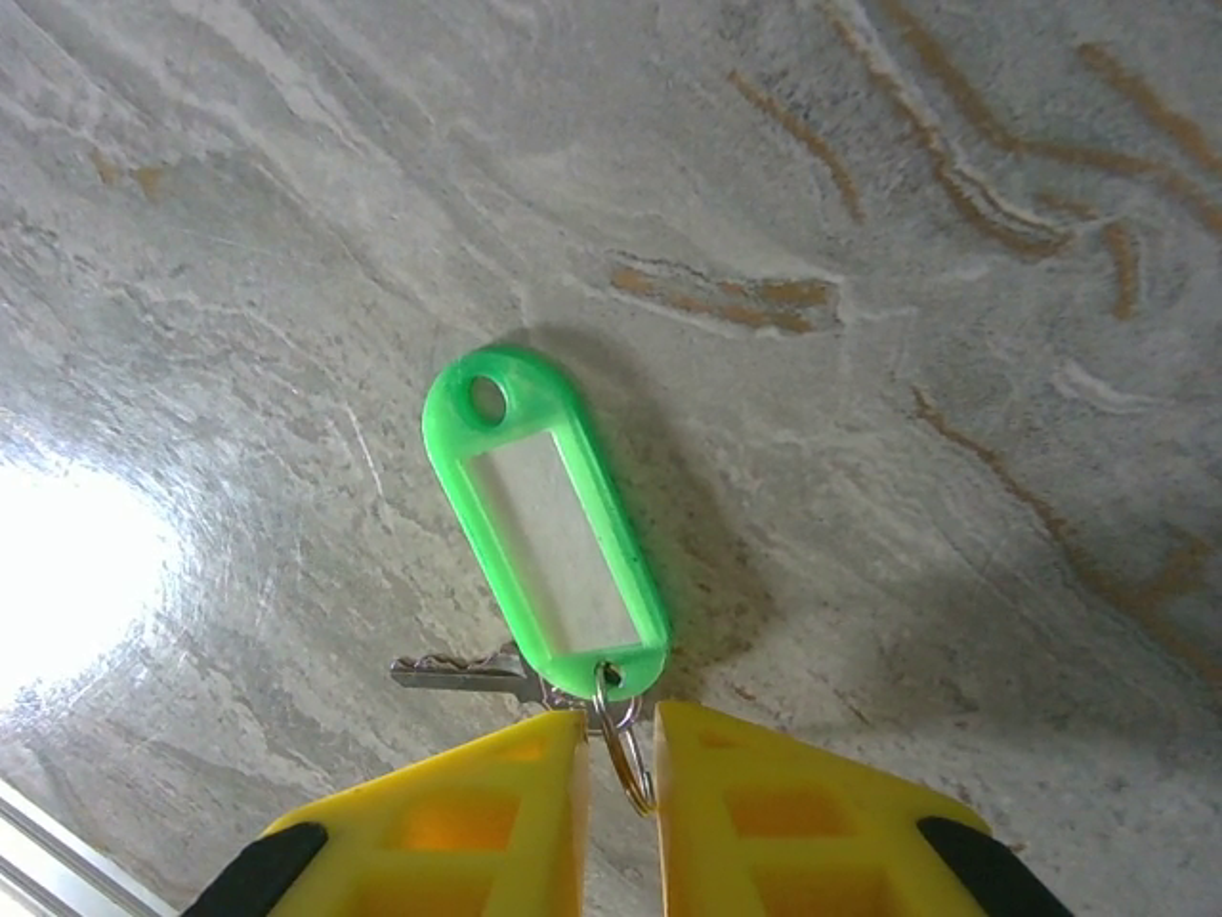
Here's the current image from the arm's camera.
What does the bright green plastic tag measure lengthwise?
Answer:
~49 mm
